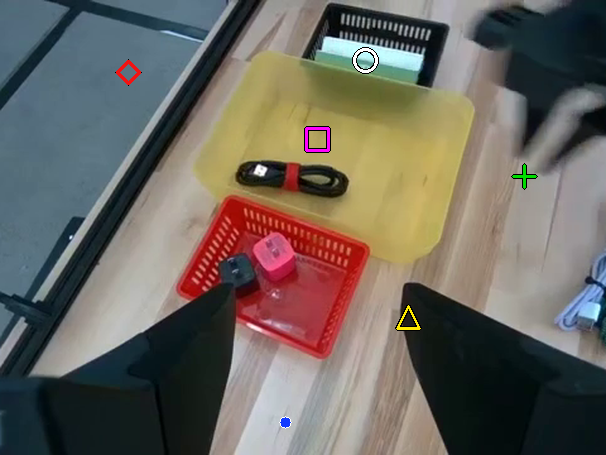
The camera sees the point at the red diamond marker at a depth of 166 centimeters.
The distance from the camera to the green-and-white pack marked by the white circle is 47 centimeters.
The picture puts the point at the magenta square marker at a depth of 51 centimeters.
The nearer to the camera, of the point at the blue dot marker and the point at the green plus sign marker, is the point at the blue dot marker.
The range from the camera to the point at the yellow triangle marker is 10 centimeters.
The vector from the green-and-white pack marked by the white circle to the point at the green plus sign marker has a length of 22 centimeters.
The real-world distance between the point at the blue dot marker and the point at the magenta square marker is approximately 32 centimeters.
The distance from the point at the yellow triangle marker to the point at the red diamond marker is 185 centimeters.
